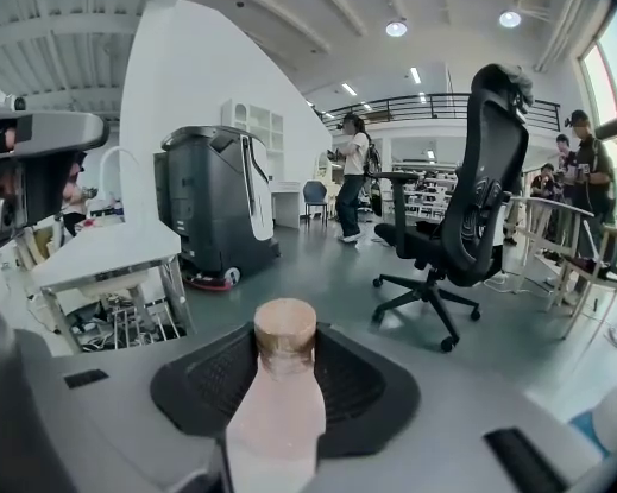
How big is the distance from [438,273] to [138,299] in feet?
4.902

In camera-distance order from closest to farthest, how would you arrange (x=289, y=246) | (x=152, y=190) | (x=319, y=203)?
1. (x=152, y=190)
2. (x=289, y=246)
3. (x=319, y=203)

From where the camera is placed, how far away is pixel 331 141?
427.7 centimetres

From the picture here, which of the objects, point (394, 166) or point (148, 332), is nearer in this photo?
point (148, 332)

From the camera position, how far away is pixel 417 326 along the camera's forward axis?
89.7cm

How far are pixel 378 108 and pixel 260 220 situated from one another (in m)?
6.550

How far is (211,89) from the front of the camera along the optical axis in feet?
5.279

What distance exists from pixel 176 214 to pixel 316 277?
115.2cm

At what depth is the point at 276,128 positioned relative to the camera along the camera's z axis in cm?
253.6

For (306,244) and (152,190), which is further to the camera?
(306,244)

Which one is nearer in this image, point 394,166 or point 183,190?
point 183,190

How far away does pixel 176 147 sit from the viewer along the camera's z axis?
89.9 centimetres

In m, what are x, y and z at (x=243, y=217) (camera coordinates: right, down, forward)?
(-0.451, -0.195, 1.173)

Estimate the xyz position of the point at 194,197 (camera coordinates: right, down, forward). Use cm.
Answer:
(-69.7, -29.4, 94.0)

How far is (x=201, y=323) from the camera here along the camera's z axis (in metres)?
0.811

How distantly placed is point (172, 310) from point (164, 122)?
6.362 ft

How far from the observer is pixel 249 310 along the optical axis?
0.973 m

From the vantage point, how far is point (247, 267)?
1300 millimetres

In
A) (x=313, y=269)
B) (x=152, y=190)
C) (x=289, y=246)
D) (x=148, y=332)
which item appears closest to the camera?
(x=148, y=332)

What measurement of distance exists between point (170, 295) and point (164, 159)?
1.026 metres

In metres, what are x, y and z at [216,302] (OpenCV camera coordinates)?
(-0.557, 0.355, 1.002)

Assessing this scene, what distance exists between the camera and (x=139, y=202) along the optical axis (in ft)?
3.031

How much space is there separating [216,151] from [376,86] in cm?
728.7
